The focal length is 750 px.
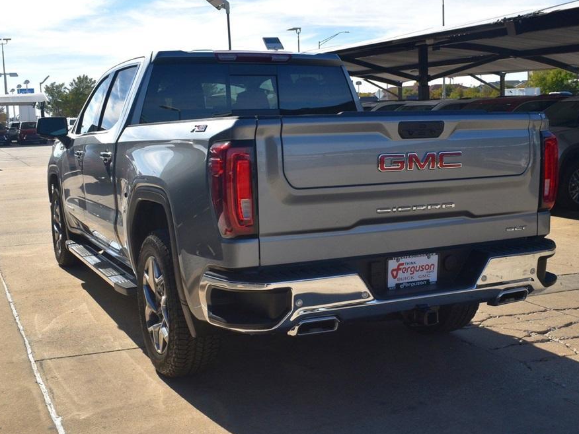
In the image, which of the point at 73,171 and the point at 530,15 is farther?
the point at 530,15

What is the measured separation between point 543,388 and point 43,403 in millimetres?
2931

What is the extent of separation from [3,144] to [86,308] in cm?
4176

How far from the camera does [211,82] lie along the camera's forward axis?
558 centimetres

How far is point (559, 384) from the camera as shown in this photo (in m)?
4.51

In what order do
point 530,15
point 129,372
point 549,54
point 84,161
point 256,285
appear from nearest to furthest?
1. point 256,285
2. point 129,372
3. point 84,161
4. point 530,15
5. point 549,54

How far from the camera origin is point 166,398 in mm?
4387

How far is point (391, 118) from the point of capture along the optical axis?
398 cm

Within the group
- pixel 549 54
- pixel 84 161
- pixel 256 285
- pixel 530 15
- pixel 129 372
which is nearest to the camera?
pixel 256 285

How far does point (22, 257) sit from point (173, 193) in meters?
5.14

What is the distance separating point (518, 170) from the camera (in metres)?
4.37

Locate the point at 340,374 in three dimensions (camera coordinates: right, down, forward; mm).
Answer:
(322, 991, 4718)

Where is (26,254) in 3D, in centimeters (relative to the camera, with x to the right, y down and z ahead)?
(-306, 44, 881)

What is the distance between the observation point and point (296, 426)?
3.99 m

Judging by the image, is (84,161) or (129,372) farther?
(84,161)

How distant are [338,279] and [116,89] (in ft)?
10.4

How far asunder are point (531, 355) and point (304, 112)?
2.49m

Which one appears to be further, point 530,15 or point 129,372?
point 530,15

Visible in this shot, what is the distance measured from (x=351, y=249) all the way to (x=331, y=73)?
8.12 ft

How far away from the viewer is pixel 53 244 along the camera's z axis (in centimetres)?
876

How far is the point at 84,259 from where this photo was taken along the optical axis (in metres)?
6.20

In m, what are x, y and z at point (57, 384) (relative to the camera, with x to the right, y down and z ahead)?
(-1.42, 1.02, 4.64)

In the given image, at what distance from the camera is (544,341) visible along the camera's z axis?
17.5ft
